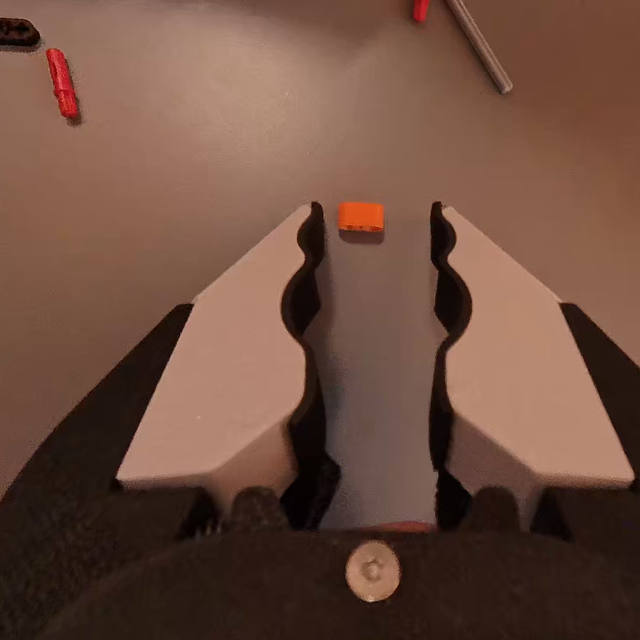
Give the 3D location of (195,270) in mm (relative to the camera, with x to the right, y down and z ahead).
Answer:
(-39, -18, 154)

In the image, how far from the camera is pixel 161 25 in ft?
0.52

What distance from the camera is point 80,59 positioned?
0.16m

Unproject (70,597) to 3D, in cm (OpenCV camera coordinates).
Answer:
(-2.6, 2.9, 6.0)

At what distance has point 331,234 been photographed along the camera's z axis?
0.15 metres

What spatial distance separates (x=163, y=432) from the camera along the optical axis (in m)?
0.07

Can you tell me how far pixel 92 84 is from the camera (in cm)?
15.7

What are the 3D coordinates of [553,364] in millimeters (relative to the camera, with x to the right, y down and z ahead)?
(41, 7, 77)

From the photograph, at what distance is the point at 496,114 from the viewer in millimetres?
156

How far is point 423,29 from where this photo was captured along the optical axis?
0.16m

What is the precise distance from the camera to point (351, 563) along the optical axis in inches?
2.16

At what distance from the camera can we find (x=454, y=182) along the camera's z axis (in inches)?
6.10
